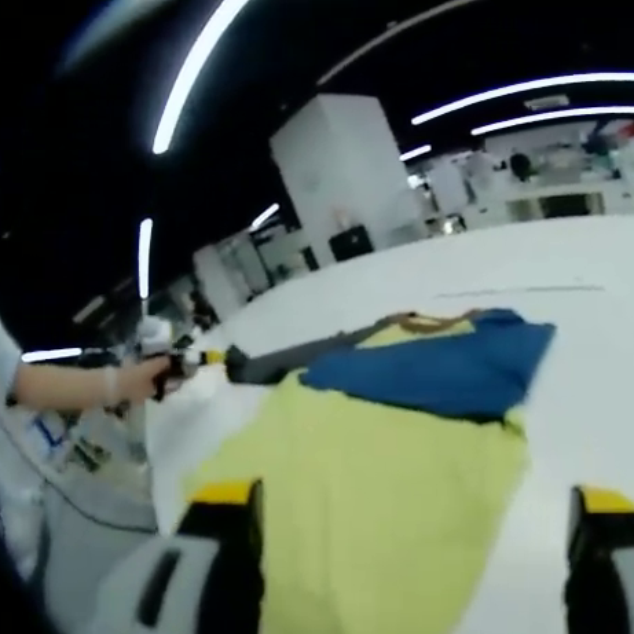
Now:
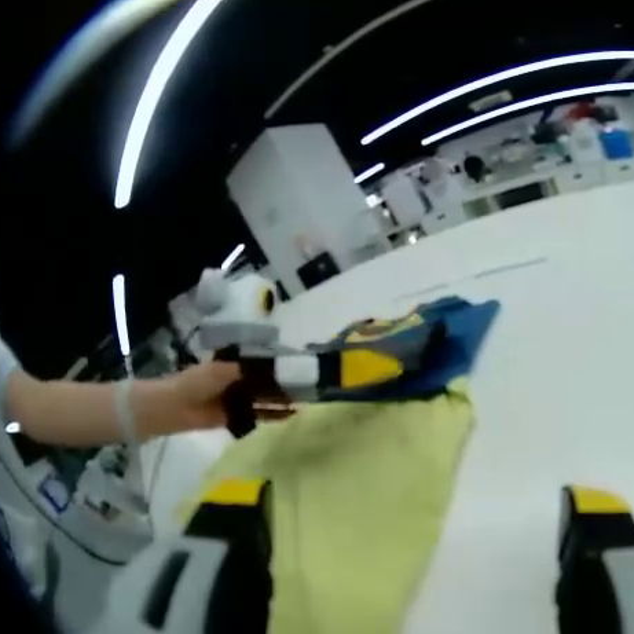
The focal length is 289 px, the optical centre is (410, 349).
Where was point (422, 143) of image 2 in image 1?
[472, 133]
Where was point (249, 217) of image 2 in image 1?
[288, 180]
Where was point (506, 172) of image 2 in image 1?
[553, 177]
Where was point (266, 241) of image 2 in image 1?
[302, 205]
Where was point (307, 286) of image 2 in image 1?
[337, 259]
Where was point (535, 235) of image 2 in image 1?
[588, 256]
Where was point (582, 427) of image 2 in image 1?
[627, 481]
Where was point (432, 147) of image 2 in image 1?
[481, 138]
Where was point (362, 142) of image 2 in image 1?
[412, 121]
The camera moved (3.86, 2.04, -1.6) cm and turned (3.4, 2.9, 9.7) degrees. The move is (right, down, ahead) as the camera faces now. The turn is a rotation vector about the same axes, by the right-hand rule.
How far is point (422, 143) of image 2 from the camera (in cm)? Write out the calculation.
Match in image 1: (472, 133)
Lens distortion: too large to triangulate
Depth by eye ~ 482.5 cm
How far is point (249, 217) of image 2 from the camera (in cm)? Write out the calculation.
Match in image 1: (288, 180)
Lens distortion: too large to triangulate
Depth by eye ~ 275.3 cm
